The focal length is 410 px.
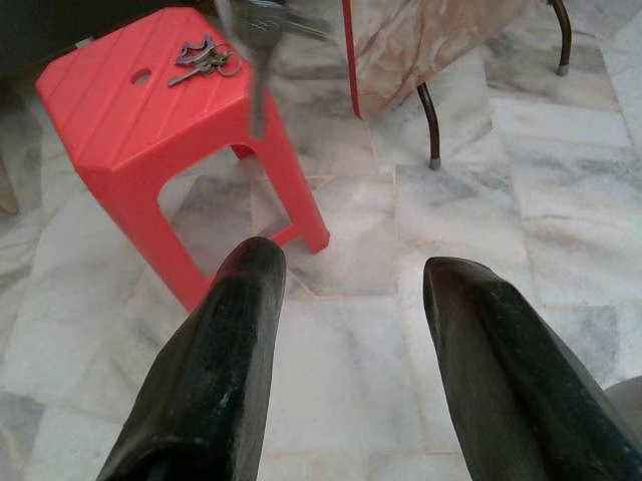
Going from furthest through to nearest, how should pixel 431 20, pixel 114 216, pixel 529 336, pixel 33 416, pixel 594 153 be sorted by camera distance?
pixel 594 153
pixel 33 416
pixel 431 20
pixel 114 216
pixel 529 336

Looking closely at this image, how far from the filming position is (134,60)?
58.5 cm

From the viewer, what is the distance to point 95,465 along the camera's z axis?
756mm

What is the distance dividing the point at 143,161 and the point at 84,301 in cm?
56.3

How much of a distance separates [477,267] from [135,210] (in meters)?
0.548

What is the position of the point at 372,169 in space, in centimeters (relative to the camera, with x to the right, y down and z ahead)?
(11.8, -17.4, 101.1)

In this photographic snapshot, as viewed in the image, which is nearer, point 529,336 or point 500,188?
point 529,336

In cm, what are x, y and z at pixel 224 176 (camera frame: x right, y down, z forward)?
(-25.5, -16.1, 104.0)

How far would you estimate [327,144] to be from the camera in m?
1.060

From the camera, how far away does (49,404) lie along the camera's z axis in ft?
2.682

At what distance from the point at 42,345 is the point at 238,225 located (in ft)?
1.601

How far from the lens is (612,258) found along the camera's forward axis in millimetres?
849

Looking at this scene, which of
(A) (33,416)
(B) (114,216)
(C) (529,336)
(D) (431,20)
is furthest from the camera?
(A) (33,416)

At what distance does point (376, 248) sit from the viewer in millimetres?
909

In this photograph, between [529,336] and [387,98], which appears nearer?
[529,336]

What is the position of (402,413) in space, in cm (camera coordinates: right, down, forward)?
(14.2, 31.6, 74.4)

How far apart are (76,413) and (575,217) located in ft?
3.677

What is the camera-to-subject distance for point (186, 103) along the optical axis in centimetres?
52.9

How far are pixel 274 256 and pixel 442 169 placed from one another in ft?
3.153

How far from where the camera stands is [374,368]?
0.788 meters

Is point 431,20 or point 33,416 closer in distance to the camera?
point 431,20

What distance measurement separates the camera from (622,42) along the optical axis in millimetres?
1154

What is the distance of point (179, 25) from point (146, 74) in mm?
104
